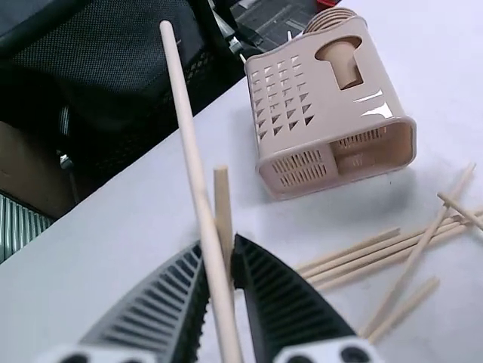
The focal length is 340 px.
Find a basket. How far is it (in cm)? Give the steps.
Position in the image: (324, 128)
Endpoints: (256, 141), (388, 76)
Span in the image = √((388 − 256)² + (141 − 76)²) = 147 px
Physical span ≈ 12.3 cm
Distance from the camera = focal length × physical span ÷ span in the image = 340 × 12.3 ÷ 147 = 28.4 cm
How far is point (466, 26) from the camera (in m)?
0.35
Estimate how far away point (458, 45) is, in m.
0.34
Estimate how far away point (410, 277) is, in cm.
26.0
